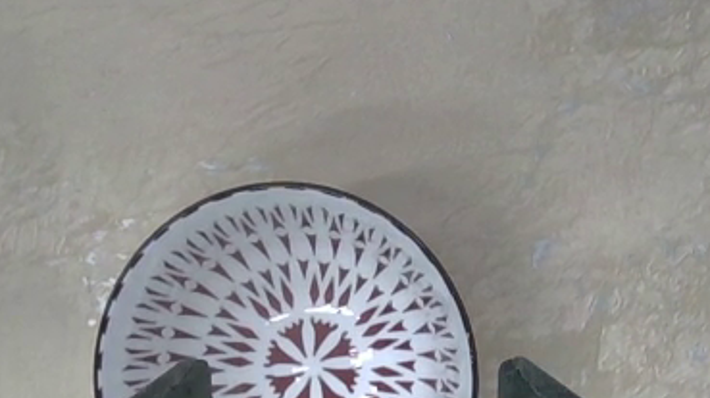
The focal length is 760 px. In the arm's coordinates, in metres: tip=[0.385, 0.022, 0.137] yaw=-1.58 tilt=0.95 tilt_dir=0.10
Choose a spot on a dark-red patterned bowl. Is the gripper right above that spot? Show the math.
Dark-red patterned bowl: at (283, 379)
Where the gripper would land: (405, 357)
Gap right in the image ≈ -0.044 m
Gap up in the image ≈ -0.007 m
Image right, in the arm's axes = (cos(yaw), sin(yaw)) = (cos(-1.58), sin(-1.58)) = (-0.009, -1.000)
Image up, in the arm's axes = (-sin(yaw), cos(yaw)) = (1.000, -0.009)
Move = gap right · image right + gap up · image up = -0.044 · (-0.009, -1.000) + (-0.007) · (1.000, -0.009) = (-0.007, 0.044) m
New position = tip + move = (0.385, 0.022) + (-0.007, 0.044) = (0.378, 0.066) m
Length of the move = √((-0.007)² + 0.044²) = 0.045 m
Lined up (within 0.02 m)? 0.045 ≥ 0.02, so no
